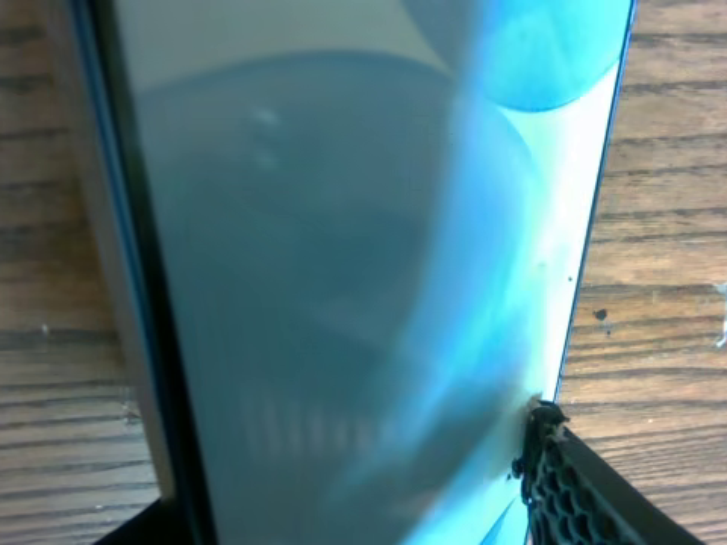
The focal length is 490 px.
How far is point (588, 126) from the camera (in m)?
0.07
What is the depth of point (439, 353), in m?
0.08
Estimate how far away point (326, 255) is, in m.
0.07
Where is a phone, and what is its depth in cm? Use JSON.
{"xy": [344, 146], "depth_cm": 6.7}
